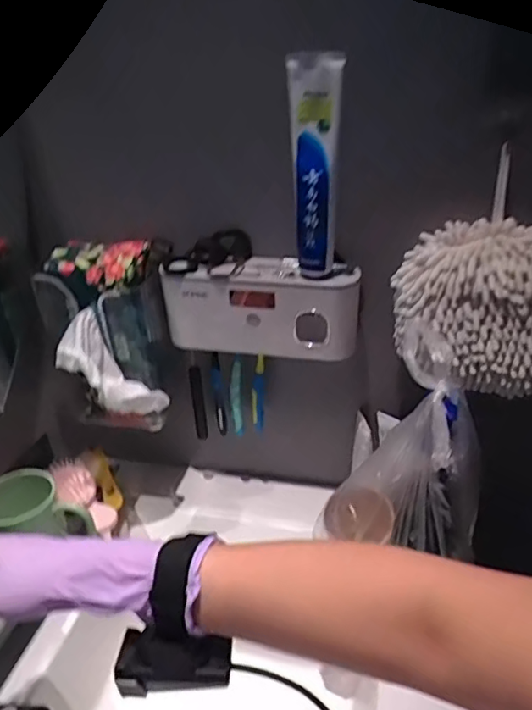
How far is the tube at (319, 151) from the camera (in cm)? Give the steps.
Endpoints: (315, 51), (315, 279)
Actual size: about 20.9 cm
Size in the image = 279 - 51 = 228 px
Focal length: about 560 px
Distance from the camera = focal length * actual size / size in the image = 560 * 20.9 / 228 = 51.3 cm
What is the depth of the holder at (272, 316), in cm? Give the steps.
Endpoints: (162, 296), (358, 312)
Actual size: about 21.7 cm
Size in the image = sqrt((358 - 162)^2 + (312 - 296)^2) = 197 px
Distance from the camera = focal length * actual size / size in the image = 560 * 21.7 / 197 = 61.7 cm
